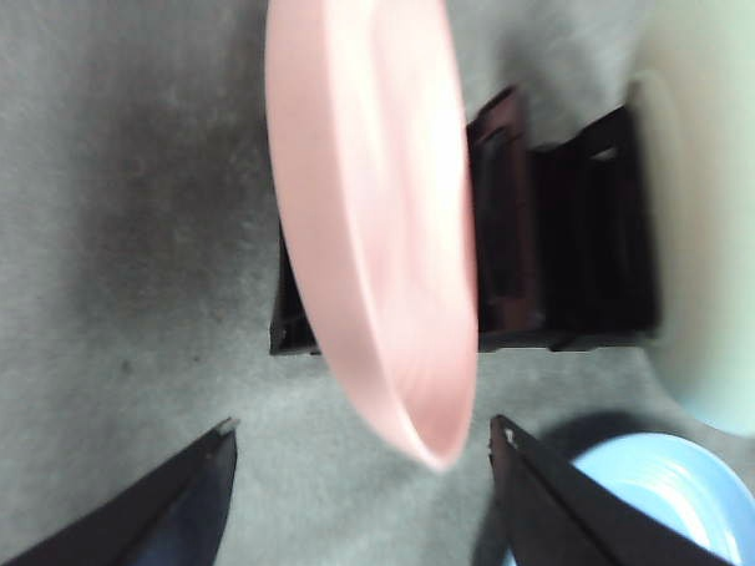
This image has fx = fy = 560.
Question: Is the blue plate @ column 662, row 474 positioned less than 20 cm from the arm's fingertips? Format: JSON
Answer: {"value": false}

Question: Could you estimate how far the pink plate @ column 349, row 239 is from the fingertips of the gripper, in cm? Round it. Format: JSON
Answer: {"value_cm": 4}

